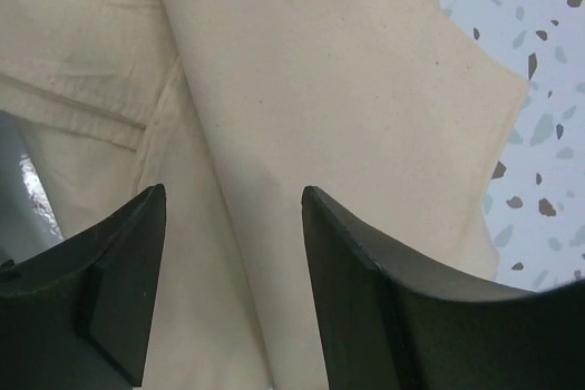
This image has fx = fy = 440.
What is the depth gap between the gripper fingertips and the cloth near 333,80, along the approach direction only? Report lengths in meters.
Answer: about 0.055 m
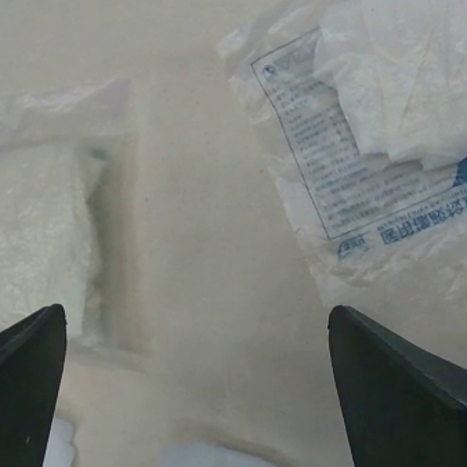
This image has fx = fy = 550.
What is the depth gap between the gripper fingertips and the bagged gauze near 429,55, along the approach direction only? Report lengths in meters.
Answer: about 0.086 m
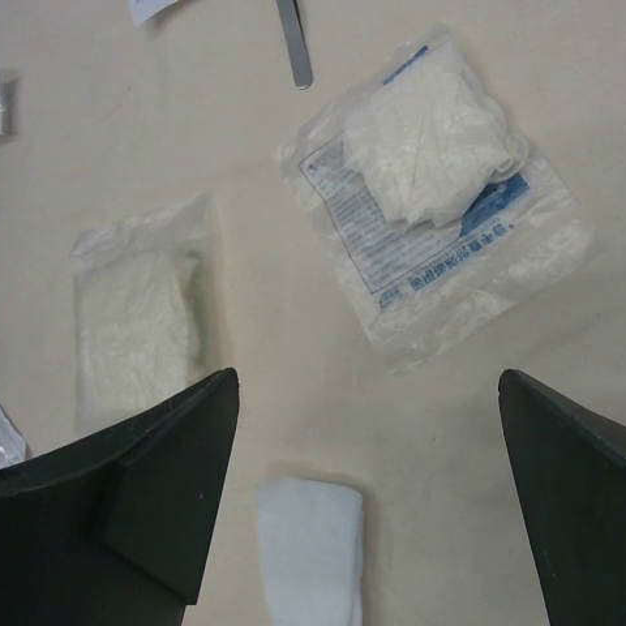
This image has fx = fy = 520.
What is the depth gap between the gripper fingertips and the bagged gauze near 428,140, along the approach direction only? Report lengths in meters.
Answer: about 0.116 m
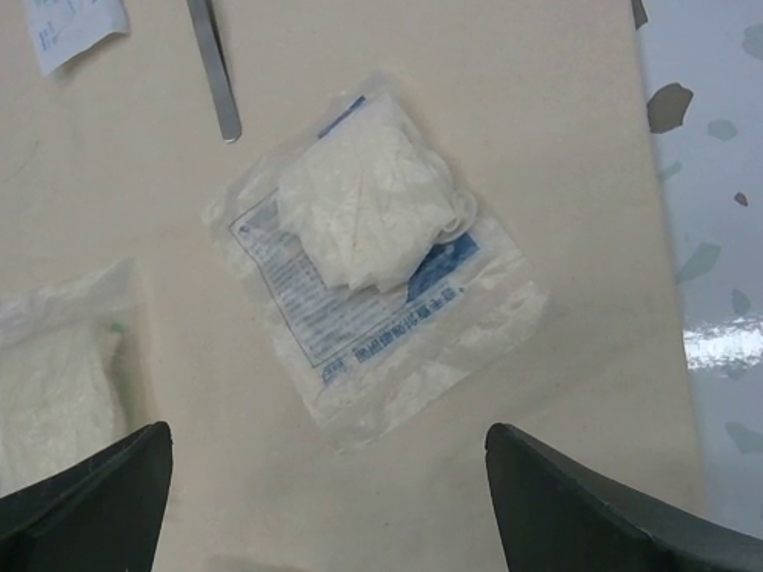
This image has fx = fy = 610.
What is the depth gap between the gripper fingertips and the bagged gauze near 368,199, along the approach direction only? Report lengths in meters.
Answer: about 0.120 m
